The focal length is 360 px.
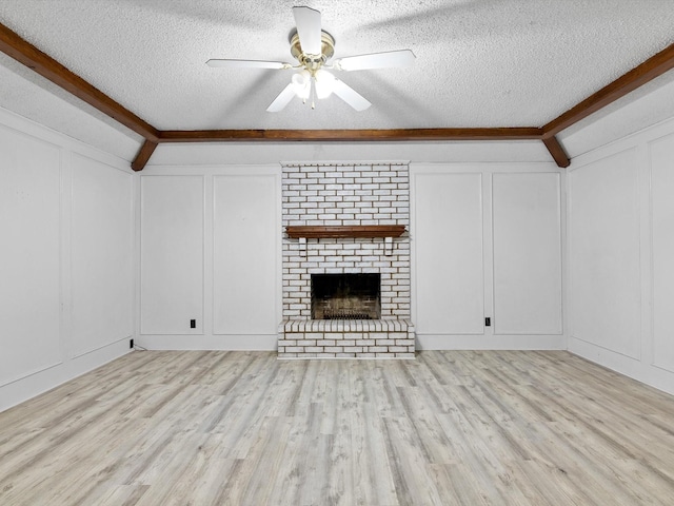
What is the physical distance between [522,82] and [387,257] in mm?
2280

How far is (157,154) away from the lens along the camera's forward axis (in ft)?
13.9

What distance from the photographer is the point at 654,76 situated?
8.22 feet

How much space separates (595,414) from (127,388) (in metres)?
3.67

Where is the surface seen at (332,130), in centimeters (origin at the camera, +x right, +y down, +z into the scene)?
(-5, -132, 384)

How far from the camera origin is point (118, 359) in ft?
12.9

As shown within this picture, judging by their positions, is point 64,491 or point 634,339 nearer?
point 64,491

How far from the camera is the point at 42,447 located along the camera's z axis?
210 centimetres

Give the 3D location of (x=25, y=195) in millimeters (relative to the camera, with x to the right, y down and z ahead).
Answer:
(-2522, -465, 2883)

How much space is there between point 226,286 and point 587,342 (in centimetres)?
417

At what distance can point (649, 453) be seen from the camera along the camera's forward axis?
6.59 feet

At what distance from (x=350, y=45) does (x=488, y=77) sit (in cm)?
115

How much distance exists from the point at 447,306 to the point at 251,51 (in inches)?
134

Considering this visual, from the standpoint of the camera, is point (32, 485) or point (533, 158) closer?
point (32, 485)

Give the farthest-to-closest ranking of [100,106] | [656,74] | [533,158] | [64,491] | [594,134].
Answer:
[533,158] → [594,134] → [100,106] → [656,74] → [64,491]

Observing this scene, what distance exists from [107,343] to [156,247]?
1.20 m

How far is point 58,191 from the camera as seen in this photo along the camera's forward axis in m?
3.21

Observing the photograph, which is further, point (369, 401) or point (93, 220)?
point (93, 220)

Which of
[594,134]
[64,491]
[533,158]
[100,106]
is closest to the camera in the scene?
[64,491]

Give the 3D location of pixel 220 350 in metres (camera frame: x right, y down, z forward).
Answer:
(-1.41, 1.18, 4.31)

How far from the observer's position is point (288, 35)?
218 centimetres

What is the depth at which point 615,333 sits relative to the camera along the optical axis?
353cm

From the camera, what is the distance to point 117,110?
3.15m
